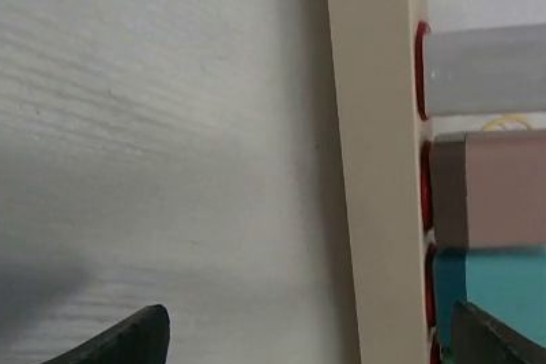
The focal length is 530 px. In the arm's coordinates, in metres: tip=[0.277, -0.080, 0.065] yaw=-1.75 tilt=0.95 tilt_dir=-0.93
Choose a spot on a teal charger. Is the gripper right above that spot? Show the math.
Teal charger: at (508, 282)
Going straight down, the gripper lands at: (203, 267)
Gap right in the picture ~ 0.084 m
Gap up in the picture ~ -0.007 m
Picture right, in the arm's axes = (cos(yaw), sin(yaw)) = (cos(-1.75), sin(-1.75)) = (-0.178, -0.984)
Picture up, in the arm's axes = (-sin(yaw), cos(yaw)) = (0.984, -0.178)
Move = gap right * picture right + gap up * picture up = 0.084 * (-0.178, -0.984) + (-0.007) * (0.984, -0.178) = (-0.022, -0.081) m
New position = tip + move = (0.277, -0.080) + (-0.022, -0.081) = (0.255, -0.161) m
Length of the move = sqrt((-0.022)**2 + (-0.081)**2) = 0.084 m
Lined up (within 0.02 m)? 0.084 >= 0.02, so no
